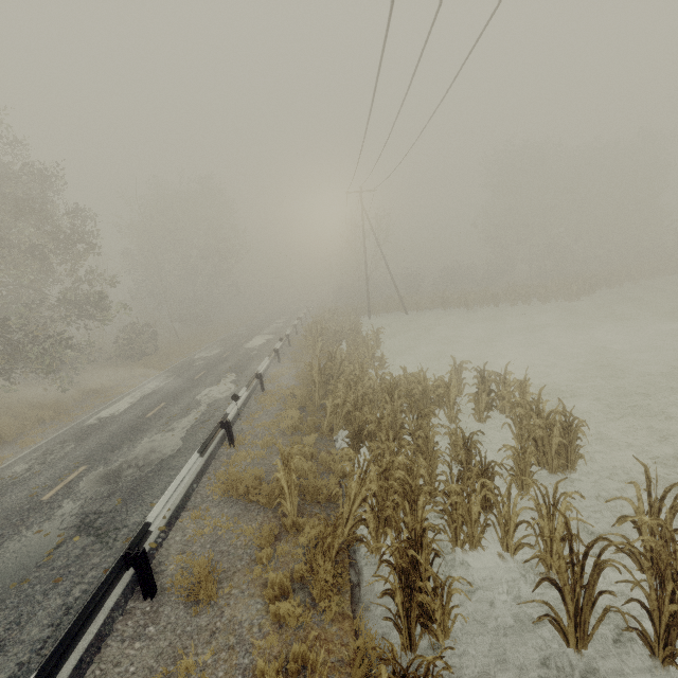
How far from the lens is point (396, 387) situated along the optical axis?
10812mm

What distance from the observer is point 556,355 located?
16250 millimetres

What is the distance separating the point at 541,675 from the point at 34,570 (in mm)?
8359

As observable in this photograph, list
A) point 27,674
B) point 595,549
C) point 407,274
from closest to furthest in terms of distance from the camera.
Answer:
point 27,674 → point 595,549 → point 407,274

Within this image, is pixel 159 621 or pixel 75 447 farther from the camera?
pixel 75 447

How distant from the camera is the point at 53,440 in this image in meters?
12.8

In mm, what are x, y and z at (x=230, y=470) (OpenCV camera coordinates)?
(-2525, 3067, 7883)

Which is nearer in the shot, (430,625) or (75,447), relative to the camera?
(430,625)

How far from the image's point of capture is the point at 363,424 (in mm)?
9211

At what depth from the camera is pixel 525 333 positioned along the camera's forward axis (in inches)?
830

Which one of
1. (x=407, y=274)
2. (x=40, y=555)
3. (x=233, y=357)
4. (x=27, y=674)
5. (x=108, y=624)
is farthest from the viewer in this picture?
(x=407, y=274)

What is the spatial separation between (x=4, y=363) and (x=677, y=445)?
24.3 meters

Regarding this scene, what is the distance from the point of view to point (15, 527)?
759 cm

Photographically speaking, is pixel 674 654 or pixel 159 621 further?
pixel 159 621

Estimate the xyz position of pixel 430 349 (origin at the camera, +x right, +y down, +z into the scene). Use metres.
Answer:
(5.68, 0.62, 21.00)

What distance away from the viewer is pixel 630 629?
4133 mm

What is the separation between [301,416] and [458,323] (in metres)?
19.0

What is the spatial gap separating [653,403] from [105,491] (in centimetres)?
1584

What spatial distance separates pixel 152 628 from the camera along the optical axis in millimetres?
5078

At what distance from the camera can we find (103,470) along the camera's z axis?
31.5ft
